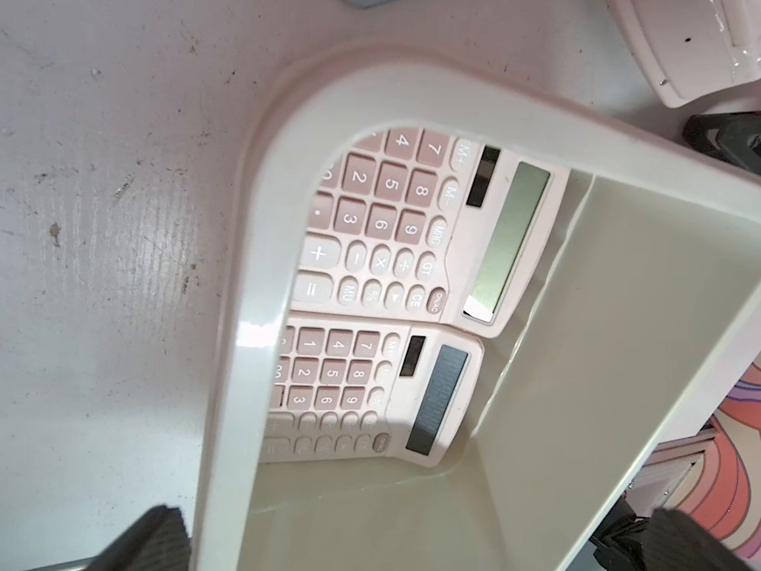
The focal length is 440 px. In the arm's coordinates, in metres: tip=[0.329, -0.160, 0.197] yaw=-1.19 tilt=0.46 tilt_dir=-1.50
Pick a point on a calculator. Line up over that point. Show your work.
Calculator: pixel (430, 219)
Spot straight below the gripper: (289, 197)
Error right in the image ≈ 0.071 m
Error up in the image ≈ -0.019 m
Image right, in the arm's axes = (cos(yaw), sin(yaw)) = (cos(-1.19), sin(-1.19)) = (0.372, -0.928)
Image up, in the arm's axes = (-sin(yaw), cos(yaw)) = (0.928, 0.372)
Move = error right × image right + error up × image up = 0.071 × (0.372, -0.928) + (-0.019) × (0.928, 0.372) = (0.009, -0.073) m
New position = tip + move = (0.329, -0.160) + (0.009, -0.073) = (0.338, -0.233) m
Distance to move = √(0.009² + (-0.073)²) = 0.074 m
Lined up before moving (within 0.02 m)? 0.074 ≥ 0.02, so no
